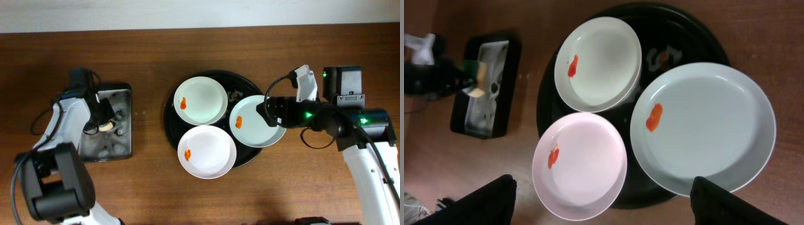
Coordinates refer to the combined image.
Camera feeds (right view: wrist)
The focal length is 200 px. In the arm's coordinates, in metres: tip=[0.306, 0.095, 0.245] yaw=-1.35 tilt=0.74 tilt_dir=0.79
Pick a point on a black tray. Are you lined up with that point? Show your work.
Black tray: pixel (678, 25)
Going straight down, the gripper lands at: (673, 160)
Gap right in the image ≈ 0.021 m
Gap up in the image ≈ 0.221 m
Image right, in the arm's axes = (cos(yaw), sin(yaw)) = (cos(-1.35), sin(-1.35)) = (0.219, -0.976)
Image up, in the arm's axes = (-sin(yaw), cos(yaw)) = (0.976, 0.219)
Move = gap right * image right + gap up * image up = 0.021 * (0.219, -0.976) + 0.221 * (0.976, 0.219) = (0.220, 0.028) m
Goal = tip + move = (0.306, 0.095) + (0.220, 0.028) = (0.526, 0.123) m
Distance to move = sqrt(0.220^2 + 0.028^2) = 0.222 m
Lined up (within 0.02 m)? 0.222 >= 0.02, so no
